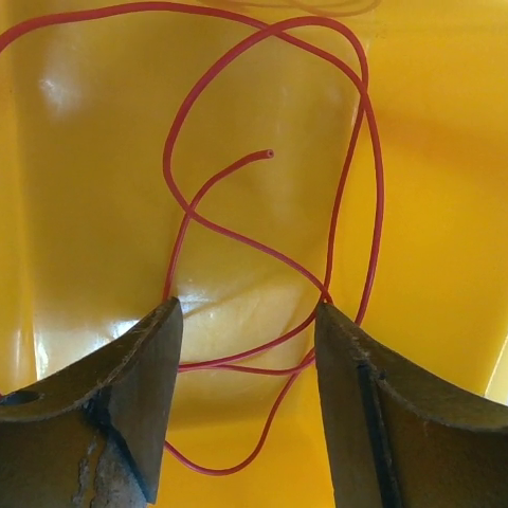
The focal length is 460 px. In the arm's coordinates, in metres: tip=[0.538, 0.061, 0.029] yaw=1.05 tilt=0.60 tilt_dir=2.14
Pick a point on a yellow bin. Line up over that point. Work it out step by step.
Yellow bin: at (505, 76)
Where the gripper would land: (236, 297)
Offset right in the image ≈ 0.035 m
Offset up in the image ≈ 0.072 m
Image right, in the arm's axes = (cos(yaw), sin(yaw)) = (cos(1.05), sin(1.05)) = (0.498, 0.867)
Image up, in the arm's axes = (-sin(yaw), cos(yaw)) = (-0.867, 0.498)
Move = offset right × image right + offset up × image up = 0.035 × (0.498, 0.867) + 0.072 × (-0.867, 0.498) = (-0.045, 0.066) m
New position = tip + move = (0.538, 0.061) + (-0.045, 0.066) = (0.493, 0.127) m
Distance to move = √((-0.045)² + 0.066²) = 0.080 m
Lined up already (within 0.02 m)? 0.080 ≥ 0.02, so no
